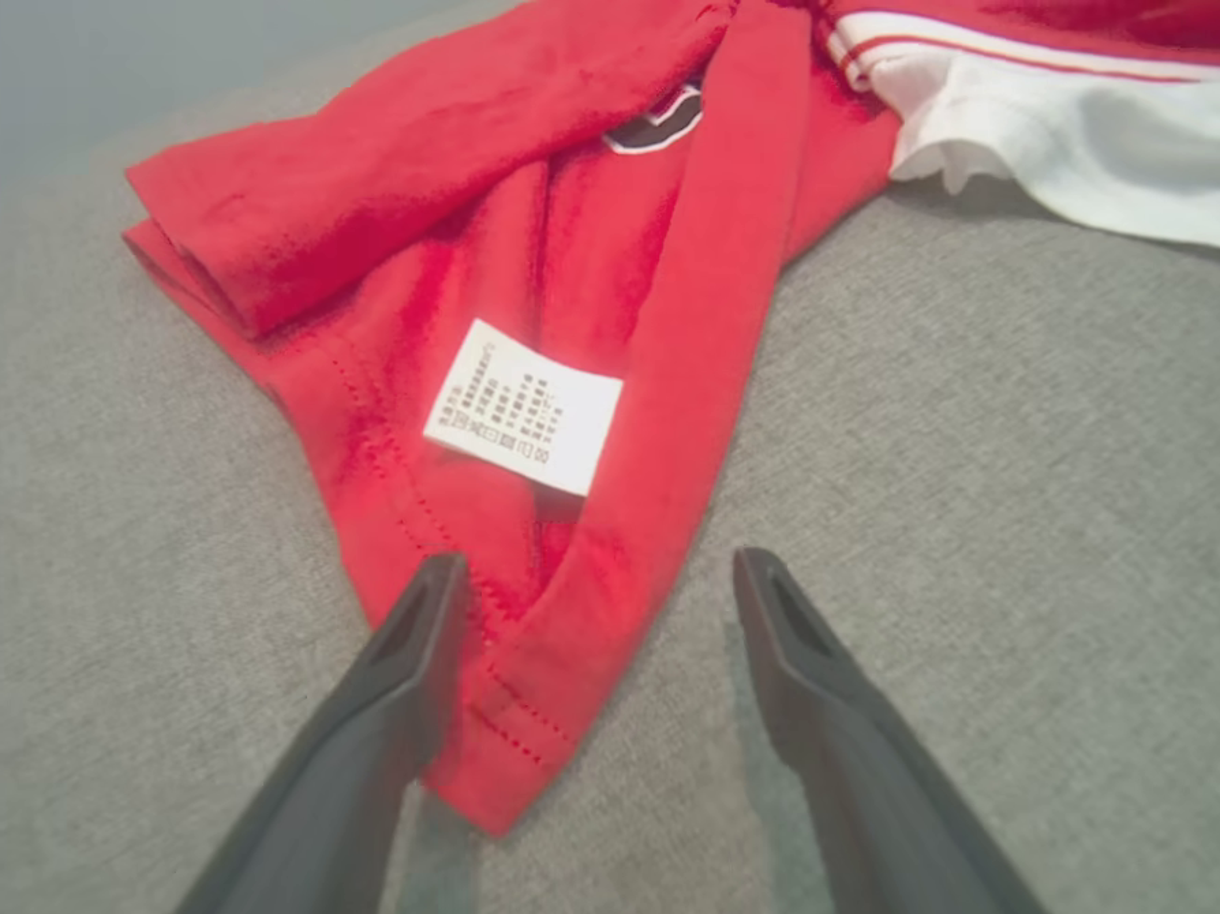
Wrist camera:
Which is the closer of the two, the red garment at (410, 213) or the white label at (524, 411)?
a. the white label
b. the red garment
a.
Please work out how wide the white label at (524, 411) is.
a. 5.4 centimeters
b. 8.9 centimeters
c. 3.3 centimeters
c.
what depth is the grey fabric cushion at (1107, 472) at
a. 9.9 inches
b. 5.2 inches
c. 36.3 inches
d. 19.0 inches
b.
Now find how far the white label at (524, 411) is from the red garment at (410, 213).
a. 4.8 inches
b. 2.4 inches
b.
